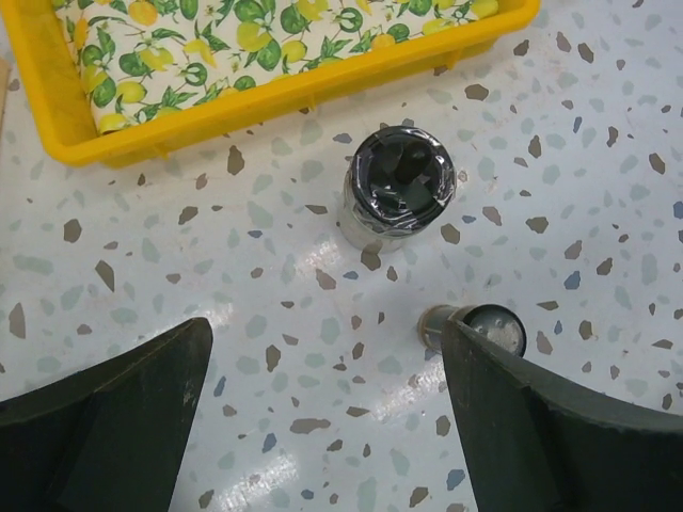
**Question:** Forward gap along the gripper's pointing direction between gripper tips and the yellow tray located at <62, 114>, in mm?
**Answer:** 189 millimeters

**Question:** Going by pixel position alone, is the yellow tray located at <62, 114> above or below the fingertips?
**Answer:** above

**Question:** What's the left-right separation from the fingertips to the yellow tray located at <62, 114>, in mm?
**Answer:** 192 millimeters to the left

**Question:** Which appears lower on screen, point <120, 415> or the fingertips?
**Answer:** point <120, 415>

